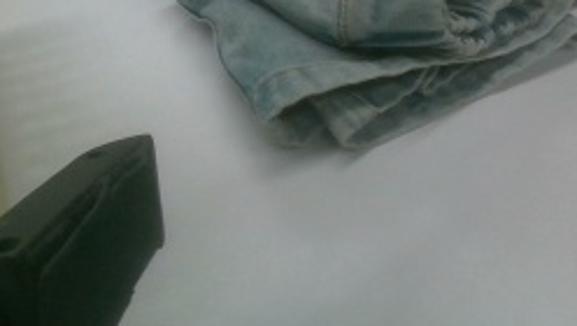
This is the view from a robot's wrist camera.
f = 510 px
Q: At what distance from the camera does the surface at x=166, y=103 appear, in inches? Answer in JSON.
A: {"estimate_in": 9.5}
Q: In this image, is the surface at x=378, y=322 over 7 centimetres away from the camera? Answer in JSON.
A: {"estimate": true}
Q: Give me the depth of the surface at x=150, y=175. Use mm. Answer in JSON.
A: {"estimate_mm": 93}
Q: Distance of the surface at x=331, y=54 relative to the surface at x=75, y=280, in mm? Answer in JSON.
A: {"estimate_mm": 164}
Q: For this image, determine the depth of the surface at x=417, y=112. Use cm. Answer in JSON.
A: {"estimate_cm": 22.6}
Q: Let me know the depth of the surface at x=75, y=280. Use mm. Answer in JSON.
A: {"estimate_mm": 72}
